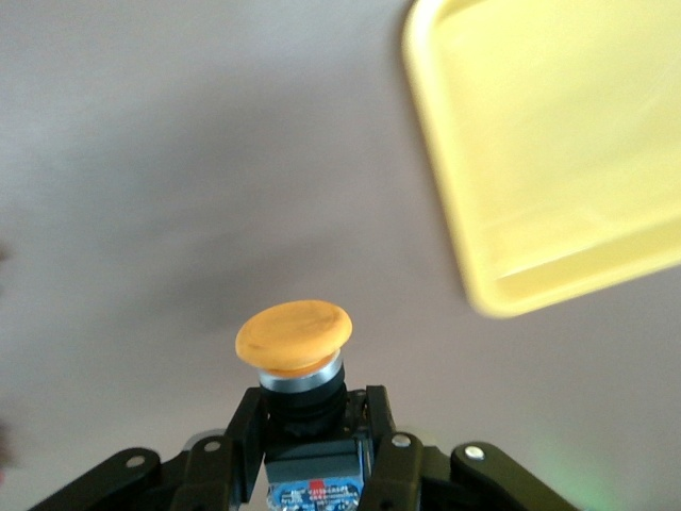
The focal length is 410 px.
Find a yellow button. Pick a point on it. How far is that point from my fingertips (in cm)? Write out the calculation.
Where the fingertips would meet: pixel (315, 407), depth ~ 16.4 cm
Yellow button: pixel (289, 338), depth ~ 13.0 cm
Forward = object depth - fingertip depth = 13.0 - 16.4 = -3.4 cm
Right of the fingertips ~ -0.6 cm
Down from the fingertips ~ -3.4 cm
Total distance = sqrt(forward**2 + right**2 + down**2) = sqrt((-3.4)**2 + (-0.6)**2 + (-3.4)**2) = 4.8 cm
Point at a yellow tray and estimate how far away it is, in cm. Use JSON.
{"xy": [547, 98], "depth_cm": 29.7}
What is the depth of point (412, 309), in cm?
37.7
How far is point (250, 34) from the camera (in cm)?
26.7
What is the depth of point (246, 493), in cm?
12.4
